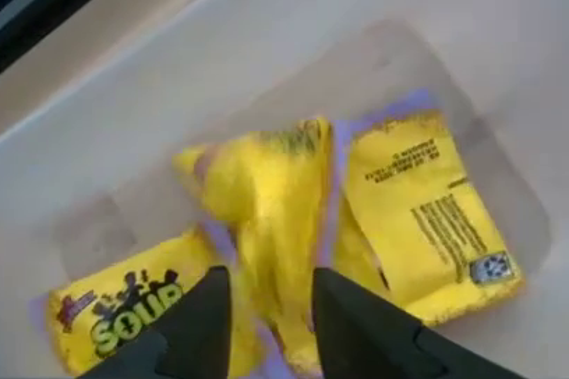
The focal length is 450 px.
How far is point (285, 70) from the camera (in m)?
0.17
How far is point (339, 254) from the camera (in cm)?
15.4
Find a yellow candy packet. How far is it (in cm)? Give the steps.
Pixel: (452, 272)
Edges: (369, 117), (467, 313)
Size in pixels = sqrt((467 - 369)^2 + (313 - 117)^2) = 219 px
Real size: about 7.3 cm
Depth = focal length * real size / size in pixels = 450 * 7.3 / 219 = 15.0 cm
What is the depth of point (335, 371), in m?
0.09
